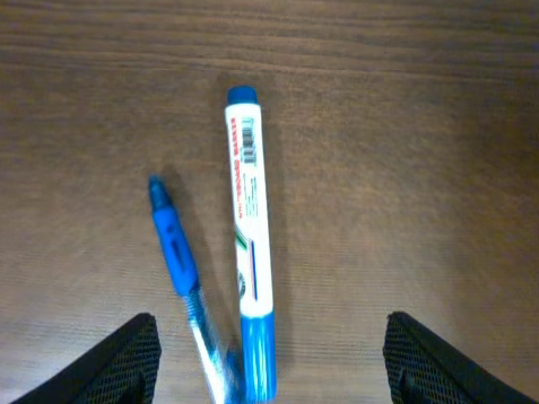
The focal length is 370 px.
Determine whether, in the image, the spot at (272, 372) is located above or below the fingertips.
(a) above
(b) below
b
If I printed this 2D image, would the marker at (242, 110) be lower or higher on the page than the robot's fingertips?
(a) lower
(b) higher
b
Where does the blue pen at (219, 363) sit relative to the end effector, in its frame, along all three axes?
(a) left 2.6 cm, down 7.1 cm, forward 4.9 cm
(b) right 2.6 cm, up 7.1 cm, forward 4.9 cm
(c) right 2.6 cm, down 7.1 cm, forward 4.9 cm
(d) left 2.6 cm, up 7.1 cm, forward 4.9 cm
a
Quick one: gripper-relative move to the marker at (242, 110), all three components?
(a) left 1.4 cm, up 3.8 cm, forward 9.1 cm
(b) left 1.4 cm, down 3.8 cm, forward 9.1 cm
a
